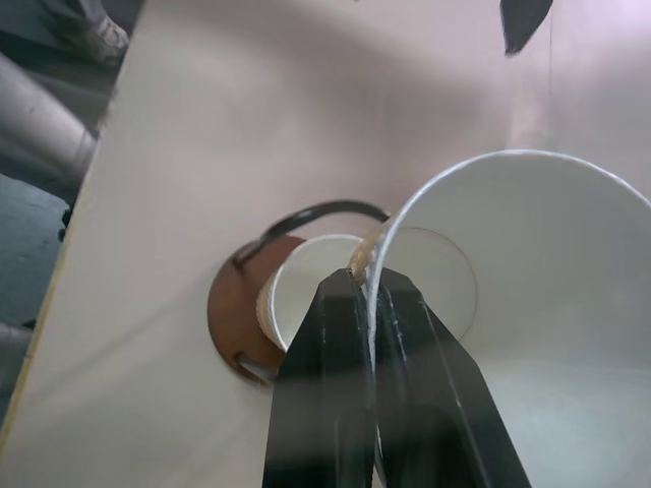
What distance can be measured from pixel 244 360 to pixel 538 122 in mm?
414

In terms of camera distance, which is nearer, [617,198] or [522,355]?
[617,198]

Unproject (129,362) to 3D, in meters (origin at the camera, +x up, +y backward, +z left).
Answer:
(-0.077, -0.260, 0.124)

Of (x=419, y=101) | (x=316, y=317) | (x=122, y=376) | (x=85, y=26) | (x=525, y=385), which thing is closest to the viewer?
(x=316, y=317)

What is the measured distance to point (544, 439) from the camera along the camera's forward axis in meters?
0.107

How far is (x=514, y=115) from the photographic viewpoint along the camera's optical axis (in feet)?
1.455

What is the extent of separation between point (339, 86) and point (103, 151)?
20.4 cm

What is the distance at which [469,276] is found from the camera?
0.478 ft

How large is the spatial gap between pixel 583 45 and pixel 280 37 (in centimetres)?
41.4

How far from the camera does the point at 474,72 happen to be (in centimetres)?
43.3

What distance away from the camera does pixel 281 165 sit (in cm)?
32.4

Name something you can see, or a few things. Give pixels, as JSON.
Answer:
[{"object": "seated cup", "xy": [304, 280]}]

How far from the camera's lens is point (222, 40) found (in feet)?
1.070

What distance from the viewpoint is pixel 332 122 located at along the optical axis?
13.85 inches

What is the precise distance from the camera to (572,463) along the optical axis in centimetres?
10.0

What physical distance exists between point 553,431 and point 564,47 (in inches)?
21.54

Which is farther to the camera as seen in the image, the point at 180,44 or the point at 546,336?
the point at 180,44

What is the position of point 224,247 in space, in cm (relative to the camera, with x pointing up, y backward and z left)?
(-0.3, -29.4, 7.0)
